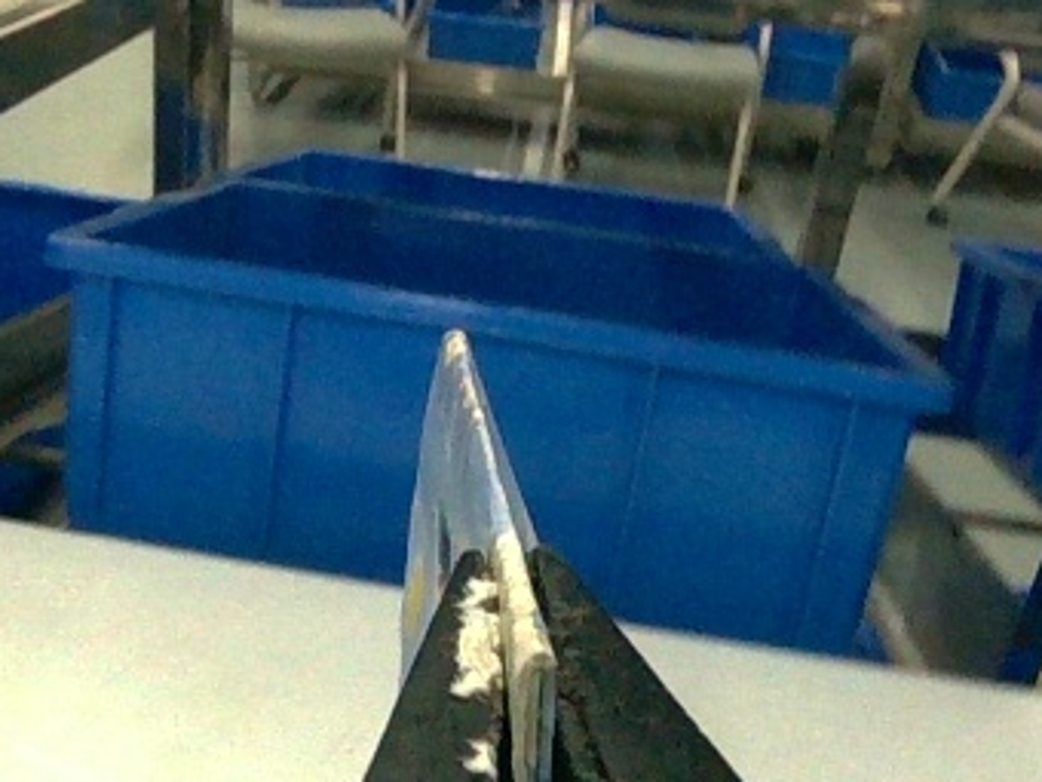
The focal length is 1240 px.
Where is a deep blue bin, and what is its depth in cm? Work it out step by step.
Pixel: (709, 412)
Endpoints: (74, 338), (900, 470)
Size in the image = √((900 − 74)² + (470 − 338)²) = 836 px
Actual size ≈ 44.3 cm
Distance from the camera = focal length × actual size / size in the image = 1240 × 44.3 / 836 = 65.7 cm
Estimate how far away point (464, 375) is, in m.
0.143
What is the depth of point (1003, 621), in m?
0.667
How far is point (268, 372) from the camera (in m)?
0.662
